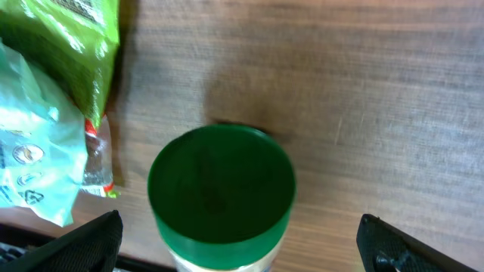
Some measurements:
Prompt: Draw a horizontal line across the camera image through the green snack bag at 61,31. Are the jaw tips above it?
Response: no

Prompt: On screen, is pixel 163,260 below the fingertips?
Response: yes

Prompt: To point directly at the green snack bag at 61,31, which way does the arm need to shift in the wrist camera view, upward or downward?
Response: up

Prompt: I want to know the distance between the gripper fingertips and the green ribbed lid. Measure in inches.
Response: 0.8

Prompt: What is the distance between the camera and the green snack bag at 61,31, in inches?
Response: 4.3

